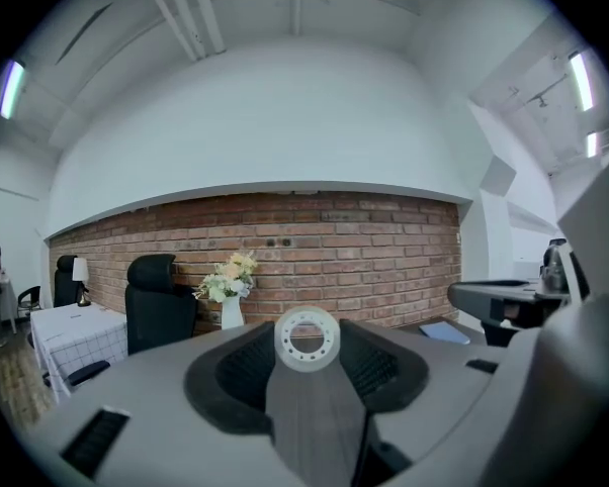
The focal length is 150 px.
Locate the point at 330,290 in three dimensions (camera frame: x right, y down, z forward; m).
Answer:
(0.118, 0.214, 0.671)

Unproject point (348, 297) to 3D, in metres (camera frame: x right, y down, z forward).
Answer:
(0.205, 0.252, 0.670)

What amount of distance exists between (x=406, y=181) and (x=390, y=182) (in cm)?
8.7

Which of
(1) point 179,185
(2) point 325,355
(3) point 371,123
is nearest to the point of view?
(2) point 325,355

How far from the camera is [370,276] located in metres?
0.69

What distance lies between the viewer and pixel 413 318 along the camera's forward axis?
670 millimetres

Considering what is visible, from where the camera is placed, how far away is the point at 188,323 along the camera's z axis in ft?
1.64

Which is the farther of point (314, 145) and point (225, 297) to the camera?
point (314, 145)

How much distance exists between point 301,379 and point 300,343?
223 mm

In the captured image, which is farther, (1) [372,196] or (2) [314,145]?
(1) [372,196]

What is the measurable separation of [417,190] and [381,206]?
191mm

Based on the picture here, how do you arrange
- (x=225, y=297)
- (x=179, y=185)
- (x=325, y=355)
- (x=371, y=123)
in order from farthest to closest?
(x=371, y=123)
(x=179, y=185)
(x=225, y=297)
(x=325, y=355)

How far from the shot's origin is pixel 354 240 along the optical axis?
0.70 meters

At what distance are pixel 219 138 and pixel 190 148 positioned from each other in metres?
0.15

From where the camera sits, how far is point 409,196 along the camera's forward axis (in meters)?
0.73

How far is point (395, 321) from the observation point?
665 mm

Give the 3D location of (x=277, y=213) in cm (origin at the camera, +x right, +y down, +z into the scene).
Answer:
(-12.3, -13.8, 69.2)

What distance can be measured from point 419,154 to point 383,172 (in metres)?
0.28

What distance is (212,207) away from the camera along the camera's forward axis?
2.232ft

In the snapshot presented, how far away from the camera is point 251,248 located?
674 mm

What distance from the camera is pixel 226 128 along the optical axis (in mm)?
574

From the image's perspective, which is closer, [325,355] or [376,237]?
[325,355]

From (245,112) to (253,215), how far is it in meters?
0.52
